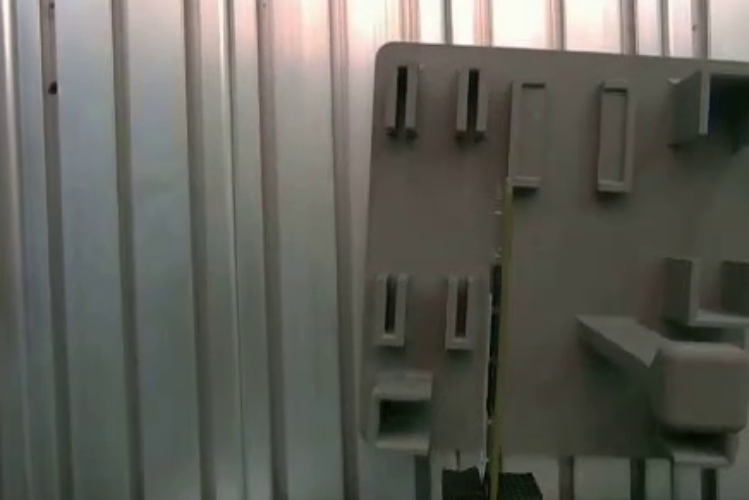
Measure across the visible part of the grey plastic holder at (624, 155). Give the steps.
Actual span ≈ 21.7 cm
Edges: (558, 455), (575, 53)
Apparent span = √((575 - 558)² + (455 - 53)²) = 402 px
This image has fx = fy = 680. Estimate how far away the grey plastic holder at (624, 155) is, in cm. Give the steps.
Distance = focal length × actual span / apparent span = 680 × 21.7 / 402 = 36.7 cm
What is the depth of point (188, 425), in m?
0.372
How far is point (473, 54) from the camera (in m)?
0.363
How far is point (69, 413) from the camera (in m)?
0.373
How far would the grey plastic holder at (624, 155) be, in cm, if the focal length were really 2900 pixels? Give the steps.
Distance = focal length × actual span / apparent span = 2900 × 21.7 / 402 = 156.5 cm
